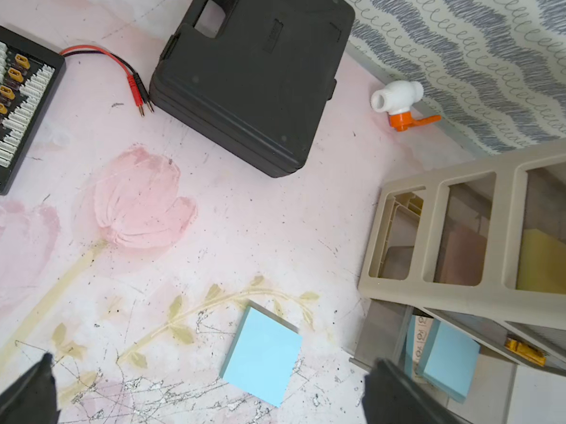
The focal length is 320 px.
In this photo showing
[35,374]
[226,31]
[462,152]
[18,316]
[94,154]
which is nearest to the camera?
[35,374]

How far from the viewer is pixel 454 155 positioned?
1.989 feet

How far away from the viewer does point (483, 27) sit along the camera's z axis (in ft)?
1.544

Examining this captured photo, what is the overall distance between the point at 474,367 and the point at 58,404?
506 mm

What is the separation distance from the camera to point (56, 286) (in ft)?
0.891

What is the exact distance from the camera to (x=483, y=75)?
21.05 inches

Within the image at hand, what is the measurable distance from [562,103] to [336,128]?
0.321m

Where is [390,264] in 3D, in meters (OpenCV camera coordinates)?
(0.125, 0.060, 0.437)

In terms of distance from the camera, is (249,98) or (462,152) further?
(462,152)

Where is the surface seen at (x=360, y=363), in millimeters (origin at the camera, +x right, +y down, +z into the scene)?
(87, 170, 423)

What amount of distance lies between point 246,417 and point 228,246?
175 millimetres

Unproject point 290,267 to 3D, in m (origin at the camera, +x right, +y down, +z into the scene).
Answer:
(0.005, 0.064, 0.413)

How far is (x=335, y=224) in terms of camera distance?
18.02 inches

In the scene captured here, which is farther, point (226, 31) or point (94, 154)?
point (226, 31)

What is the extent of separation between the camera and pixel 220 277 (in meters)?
0.362

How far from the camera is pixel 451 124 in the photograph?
634 mm

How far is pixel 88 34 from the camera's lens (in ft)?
1.013

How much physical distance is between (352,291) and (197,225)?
0.751ft

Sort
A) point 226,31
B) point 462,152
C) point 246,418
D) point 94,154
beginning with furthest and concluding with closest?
point 462,152, point 246,418, point 226,31, point 94,154

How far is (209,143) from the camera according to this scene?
0.373 m

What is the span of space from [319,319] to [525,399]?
401 mm

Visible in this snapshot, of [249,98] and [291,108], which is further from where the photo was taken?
[291,108]

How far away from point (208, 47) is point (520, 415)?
2.241 ft
